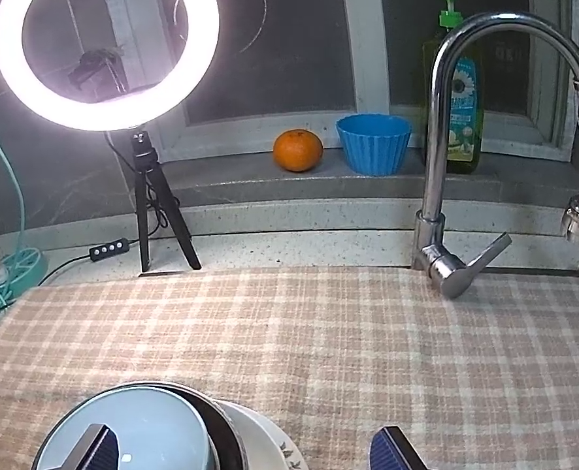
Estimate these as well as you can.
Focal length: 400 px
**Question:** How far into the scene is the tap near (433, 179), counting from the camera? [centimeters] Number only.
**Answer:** 40.3

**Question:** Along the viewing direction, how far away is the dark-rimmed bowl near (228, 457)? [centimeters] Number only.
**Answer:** 19.6

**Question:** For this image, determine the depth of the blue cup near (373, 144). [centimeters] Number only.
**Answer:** 53.2

